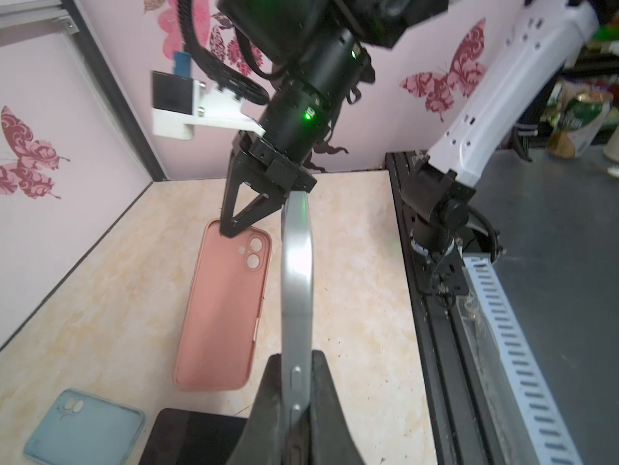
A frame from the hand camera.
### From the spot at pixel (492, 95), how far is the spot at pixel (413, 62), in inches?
approximately 12.4 inches

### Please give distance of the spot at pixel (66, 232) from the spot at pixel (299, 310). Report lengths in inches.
approximately 30.6 inches

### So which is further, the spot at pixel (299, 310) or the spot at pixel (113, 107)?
the spot at pixel (113, 107)

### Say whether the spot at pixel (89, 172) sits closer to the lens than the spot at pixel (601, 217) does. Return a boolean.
false

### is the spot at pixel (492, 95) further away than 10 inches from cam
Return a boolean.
true

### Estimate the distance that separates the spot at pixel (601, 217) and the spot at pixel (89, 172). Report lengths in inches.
approximately 43.2 inches

